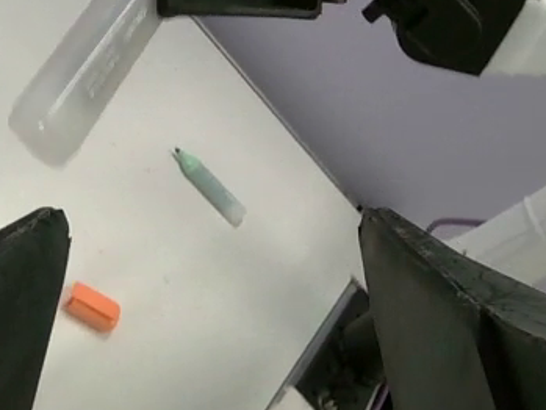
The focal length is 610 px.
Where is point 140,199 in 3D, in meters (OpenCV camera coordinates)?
(-0.128, -0.006, 0.584)

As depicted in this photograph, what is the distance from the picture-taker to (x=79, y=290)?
465 mm

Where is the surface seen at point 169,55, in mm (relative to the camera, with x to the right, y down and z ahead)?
(-131, -190, 760)

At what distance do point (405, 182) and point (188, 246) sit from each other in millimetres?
400

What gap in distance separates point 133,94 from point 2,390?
0.58 meters

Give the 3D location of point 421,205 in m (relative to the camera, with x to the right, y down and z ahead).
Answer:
(0.209, 0.000, 0.884)

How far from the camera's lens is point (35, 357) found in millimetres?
128

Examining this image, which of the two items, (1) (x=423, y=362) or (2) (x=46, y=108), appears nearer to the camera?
(1) (x=423, y=362)

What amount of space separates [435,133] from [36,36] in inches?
20.62

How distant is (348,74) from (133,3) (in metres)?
0.71

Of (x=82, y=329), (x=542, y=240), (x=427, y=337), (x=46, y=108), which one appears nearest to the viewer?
(x=427, y=337)

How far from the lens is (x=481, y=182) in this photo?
0.84 m

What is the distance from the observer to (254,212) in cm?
69.7

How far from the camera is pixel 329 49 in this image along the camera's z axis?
0.85 m

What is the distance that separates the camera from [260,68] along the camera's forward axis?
90.6 cm

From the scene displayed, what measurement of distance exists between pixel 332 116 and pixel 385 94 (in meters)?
0.09

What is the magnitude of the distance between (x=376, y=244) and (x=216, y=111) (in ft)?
2.10

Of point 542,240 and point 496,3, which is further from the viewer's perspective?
point 542,240

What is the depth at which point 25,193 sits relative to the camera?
0.50m

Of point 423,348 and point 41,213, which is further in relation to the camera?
point 41,213

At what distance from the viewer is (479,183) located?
2.748ft

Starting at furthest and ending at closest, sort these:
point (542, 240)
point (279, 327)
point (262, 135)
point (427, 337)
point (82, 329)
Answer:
1. point (262, 135)
2. point (279, 327)
3. point (542, 240)
4. point (82, 329)
5. point (427, 337)

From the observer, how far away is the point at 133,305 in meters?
0.51
